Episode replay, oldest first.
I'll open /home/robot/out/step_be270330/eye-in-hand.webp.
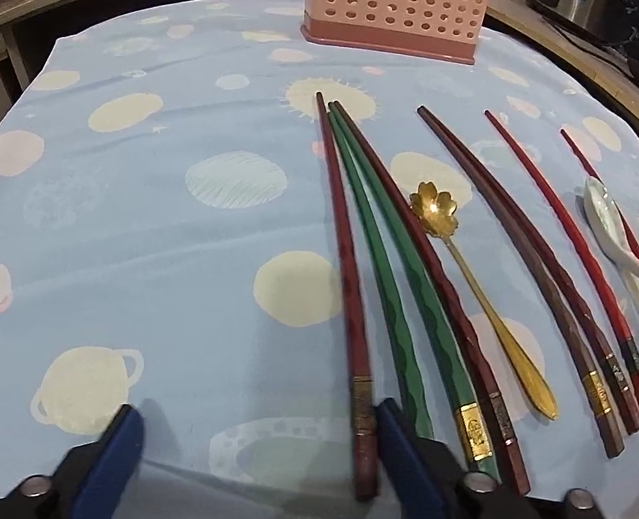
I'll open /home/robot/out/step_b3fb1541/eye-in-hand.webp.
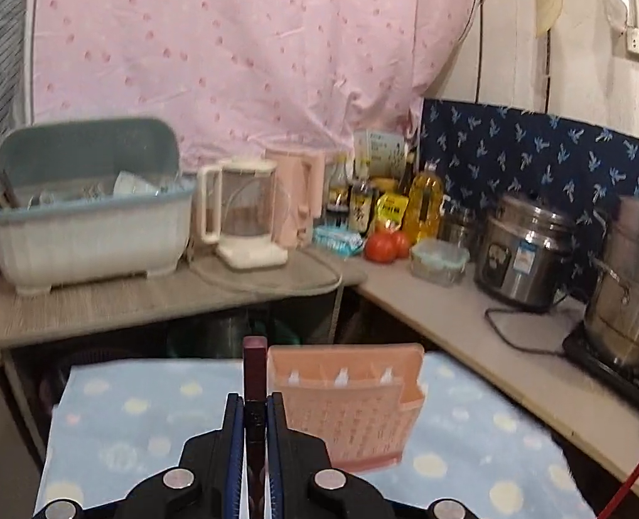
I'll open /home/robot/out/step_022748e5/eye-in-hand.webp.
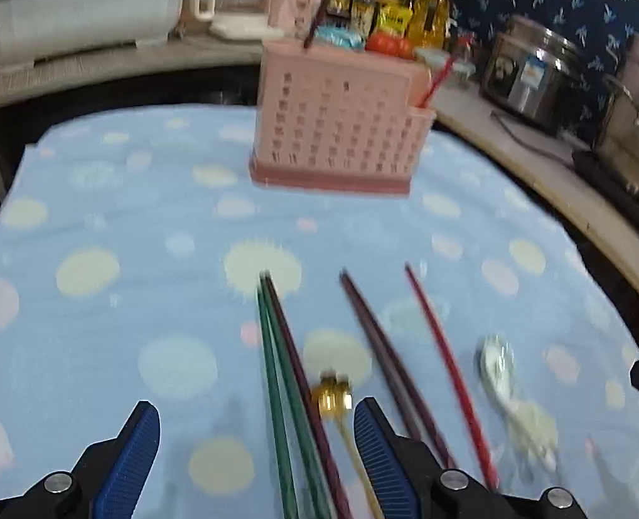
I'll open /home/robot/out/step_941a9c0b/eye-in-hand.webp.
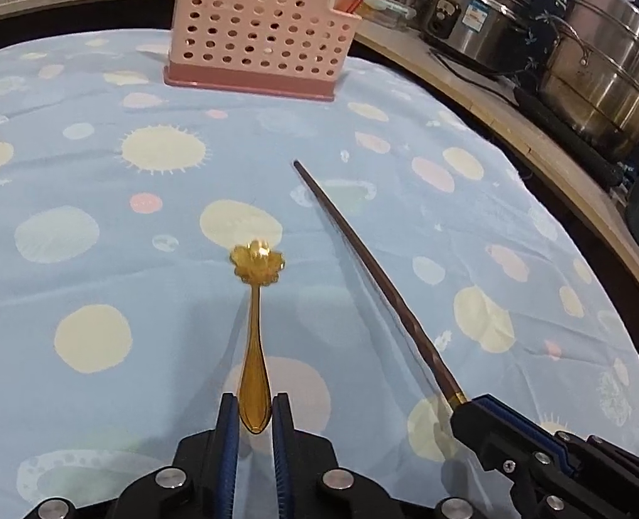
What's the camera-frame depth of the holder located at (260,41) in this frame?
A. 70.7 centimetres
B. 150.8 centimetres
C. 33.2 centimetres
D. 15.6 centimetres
C.
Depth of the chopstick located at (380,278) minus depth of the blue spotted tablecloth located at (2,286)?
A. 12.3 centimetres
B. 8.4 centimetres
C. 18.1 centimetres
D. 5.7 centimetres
B.
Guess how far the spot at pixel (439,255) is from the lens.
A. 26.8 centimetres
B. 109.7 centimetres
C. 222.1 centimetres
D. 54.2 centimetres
A.
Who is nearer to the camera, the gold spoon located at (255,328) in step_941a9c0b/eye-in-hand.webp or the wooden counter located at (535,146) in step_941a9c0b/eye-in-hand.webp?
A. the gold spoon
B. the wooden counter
A.
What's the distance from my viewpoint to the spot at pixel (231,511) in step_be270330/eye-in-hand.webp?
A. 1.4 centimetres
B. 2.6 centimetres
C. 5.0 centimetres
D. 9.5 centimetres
D.
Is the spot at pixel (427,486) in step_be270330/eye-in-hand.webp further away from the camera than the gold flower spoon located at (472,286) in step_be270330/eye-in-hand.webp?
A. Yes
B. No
B.
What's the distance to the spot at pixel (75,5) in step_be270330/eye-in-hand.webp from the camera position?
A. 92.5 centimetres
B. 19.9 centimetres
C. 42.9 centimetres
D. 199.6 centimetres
C.
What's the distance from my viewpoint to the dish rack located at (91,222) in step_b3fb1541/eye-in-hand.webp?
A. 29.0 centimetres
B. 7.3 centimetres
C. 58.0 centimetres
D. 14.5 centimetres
C.
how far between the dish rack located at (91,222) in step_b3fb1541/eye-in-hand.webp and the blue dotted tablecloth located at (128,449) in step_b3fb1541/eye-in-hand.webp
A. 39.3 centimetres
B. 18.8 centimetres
A.
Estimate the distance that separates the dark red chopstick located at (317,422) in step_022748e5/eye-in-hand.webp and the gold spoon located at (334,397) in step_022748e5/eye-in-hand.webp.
1.9 centimetres
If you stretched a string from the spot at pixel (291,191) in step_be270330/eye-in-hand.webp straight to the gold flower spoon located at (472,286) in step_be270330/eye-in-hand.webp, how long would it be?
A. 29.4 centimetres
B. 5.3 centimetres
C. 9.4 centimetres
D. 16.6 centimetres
C.
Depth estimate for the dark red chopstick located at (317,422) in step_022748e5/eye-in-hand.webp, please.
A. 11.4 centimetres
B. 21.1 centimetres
B.
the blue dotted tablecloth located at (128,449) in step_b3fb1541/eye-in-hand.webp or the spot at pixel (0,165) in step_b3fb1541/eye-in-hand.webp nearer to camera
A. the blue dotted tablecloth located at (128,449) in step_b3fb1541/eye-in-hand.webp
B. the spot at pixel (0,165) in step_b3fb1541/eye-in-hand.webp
A.
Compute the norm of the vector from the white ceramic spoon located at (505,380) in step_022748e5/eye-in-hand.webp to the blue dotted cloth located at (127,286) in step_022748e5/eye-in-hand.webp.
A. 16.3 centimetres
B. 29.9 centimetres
B.
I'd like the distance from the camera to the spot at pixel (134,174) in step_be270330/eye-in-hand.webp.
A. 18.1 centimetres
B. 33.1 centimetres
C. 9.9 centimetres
A.
